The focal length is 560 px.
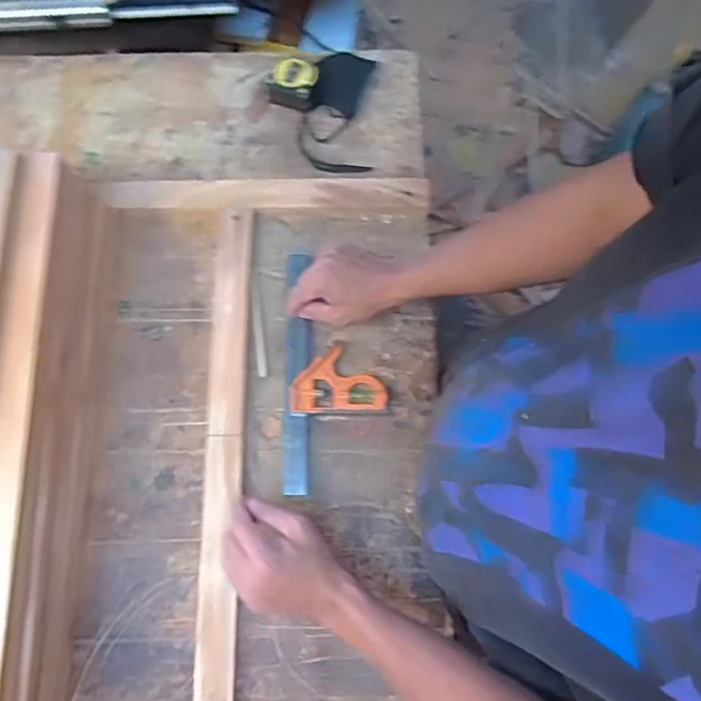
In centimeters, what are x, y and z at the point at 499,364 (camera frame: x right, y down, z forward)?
(12.2, 1.2, 46.7)

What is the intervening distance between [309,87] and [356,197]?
17.9 cm

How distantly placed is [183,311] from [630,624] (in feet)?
1.929

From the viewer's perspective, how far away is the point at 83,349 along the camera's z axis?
641 mm

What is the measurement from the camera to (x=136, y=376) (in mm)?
678

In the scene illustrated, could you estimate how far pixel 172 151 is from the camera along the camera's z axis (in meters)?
0.776

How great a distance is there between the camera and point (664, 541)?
25.4cm

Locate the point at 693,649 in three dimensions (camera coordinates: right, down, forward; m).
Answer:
(0.139, 0.122, 0.231)

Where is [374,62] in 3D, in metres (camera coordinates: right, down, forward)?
(0.034, -0.420, 0.834)

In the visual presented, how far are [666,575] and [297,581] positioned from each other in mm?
318

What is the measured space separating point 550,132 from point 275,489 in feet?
5.972

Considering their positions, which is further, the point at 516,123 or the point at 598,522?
the point at 516,123

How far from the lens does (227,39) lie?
1111 mm

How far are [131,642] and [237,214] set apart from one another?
20.65 inches

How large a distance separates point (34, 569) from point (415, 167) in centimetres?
67.5

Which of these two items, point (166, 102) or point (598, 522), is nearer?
point (598, 522)

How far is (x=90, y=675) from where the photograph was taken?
0.573 metres

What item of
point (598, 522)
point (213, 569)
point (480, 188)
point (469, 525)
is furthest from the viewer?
point (480, 188)

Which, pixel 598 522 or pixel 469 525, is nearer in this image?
pixel 598 522

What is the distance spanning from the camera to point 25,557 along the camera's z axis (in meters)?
0.530

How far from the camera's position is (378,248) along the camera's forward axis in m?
0.747

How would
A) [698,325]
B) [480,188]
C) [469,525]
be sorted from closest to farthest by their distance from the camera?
[698,325]
[469,525]
[480,188]

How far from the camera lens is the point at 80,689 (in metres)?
0.565
